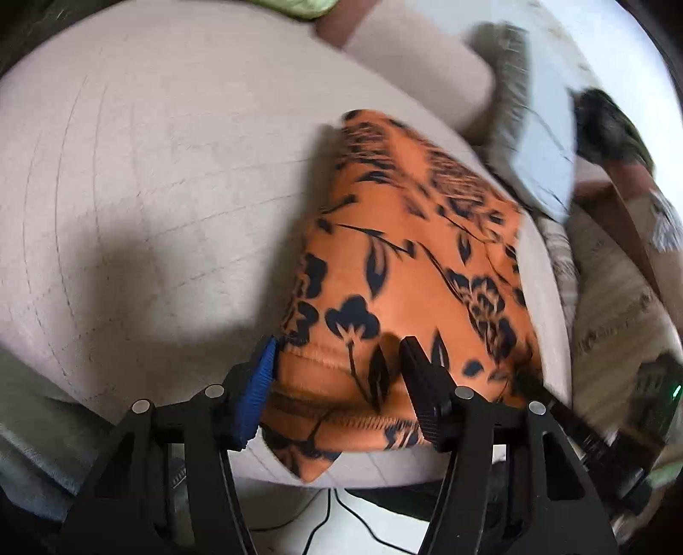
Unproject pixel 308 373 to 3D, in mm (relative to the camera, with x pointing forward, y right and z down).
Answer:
(100, -12, 37)

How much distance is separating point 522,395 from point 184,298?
0.802 feet

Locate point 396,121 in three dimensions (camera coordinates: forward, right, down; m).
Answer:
(0.202, 0.052, -0.143)

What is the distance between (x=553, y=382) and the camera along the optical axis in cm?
34.2

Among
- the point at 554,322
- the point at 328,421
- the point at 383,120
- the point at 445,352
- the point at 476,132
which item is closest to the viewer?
the point at 328,421

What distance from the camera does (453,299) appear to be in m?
0.143

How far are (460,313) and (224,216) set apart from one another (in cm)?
16.2

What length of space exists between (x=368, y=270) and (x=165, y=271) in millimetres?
116

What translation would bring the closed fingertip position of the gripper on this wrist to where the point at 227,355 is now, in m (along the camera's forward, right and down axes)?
(0.003, -0.062, 0.006)

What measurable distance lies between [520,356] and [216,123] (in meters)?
0.320

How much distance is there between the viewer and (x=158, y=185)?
142 millimetres

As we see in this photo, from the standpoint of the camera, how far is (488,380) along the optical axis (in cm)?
14.2

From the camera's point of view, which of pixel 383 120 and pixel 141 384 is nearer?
pixel 141 384

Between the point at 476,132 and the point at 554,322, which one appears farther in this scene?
the point at 476,132

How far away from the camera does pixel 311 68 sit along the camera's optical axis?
1.030 feet

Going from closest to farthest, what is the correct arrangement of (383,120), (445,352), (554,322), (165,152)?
(445,352), (165,152), (383,120), (554,322)

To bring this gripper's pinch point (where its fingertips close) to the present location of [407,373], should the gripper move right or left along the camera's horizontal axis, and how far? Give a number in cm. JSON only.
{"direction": "right", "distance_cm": 2.8}

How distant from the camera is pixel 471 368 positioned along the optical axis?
0.133 meters

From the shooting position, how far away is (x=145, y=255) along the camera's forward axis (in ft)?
0.414

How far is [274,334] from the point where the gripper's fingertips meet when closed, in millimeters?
44

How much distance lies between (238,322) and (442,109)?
0.665 m

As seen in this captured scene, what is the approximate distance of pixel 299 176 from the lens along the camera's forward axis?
0.210m

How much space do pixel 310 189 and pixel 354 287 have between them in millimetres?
129

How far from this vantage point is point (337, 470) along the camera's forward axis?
0.138 m

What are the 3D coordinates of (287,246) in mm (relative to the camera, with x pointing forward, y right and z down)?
(179, -36, -24)

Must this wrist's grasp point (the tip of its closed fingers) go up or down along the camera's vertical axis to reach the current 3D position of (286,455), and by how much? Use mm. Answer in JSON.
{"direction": "down", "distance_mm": 47}

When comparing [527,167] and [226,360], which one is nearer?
[226,360]
